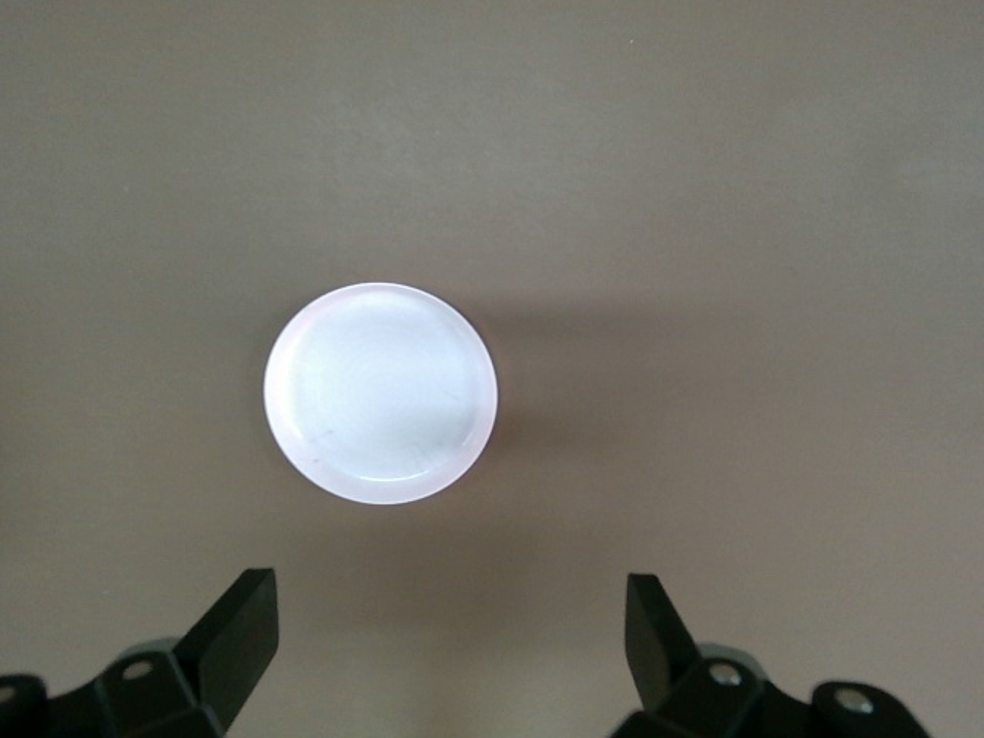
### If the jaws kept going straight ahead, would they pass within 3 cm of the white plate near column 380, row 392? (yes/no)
no

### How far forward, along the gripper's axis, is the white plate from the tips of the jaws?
33.4 cm

